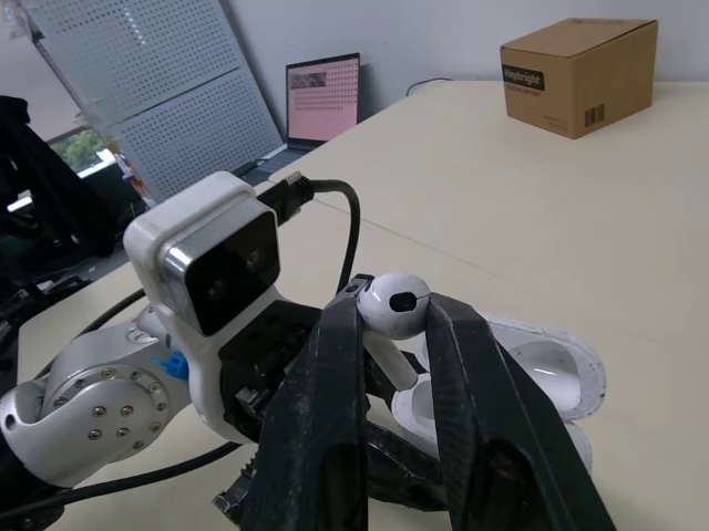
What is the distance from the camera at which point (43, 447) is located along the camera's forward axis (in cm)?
18.4

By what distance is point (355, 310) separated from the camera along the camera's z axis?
9.0 cm

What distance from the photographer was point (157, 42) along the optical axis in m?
1.10

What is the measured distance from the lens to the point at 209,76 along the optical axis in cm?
119.6

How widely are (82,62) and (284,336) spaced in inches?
46.74

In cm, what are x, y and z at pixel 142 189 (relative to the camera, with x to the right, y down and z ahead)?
(-60.5, -22.3, 122.3)

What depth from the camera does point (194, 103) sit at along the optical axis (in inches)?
46.87

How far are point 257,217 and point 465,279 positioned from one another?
0.788 ft

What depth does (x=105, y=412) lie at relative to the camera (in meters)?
0.19

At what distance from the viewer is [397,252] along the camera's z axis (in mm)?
412

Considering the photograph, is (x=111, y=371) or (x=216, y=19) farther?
(x=216, y=19)

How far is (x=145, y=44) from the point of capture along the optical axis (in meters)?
1.09

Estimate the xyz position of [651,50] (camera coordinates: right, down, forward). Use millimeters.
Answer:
(312, -230, 451)

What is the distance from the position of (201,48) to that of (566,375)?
131.7 cm

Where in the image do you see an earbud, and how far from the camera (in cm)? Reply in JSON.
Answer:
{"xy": [393, 300], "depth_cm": 9.5}

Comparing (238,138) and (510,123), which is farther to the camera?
(238,138)

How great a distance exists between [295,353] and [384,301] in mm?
82

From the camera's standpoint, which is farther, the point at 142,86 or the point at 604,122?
the point at 142,86
